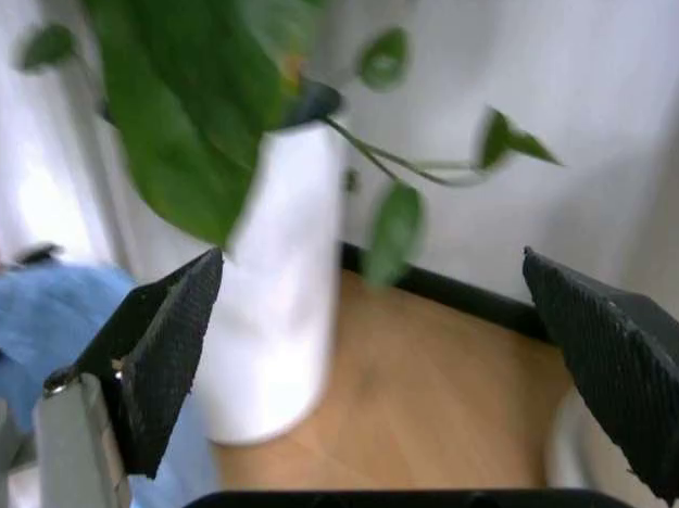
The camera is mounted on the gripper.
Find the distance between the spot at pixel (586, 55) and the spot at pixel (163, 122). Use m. 0.715
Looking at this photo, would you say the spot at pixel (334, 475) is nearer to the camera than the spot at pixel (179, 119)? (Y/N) N.
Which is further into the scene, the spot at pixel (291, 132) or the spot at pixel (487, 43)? spot at pixel (487, 43)
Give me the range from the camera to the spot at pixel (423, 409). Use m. 0.668
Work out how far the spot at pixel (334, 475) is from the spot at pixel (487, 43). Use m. 0.674
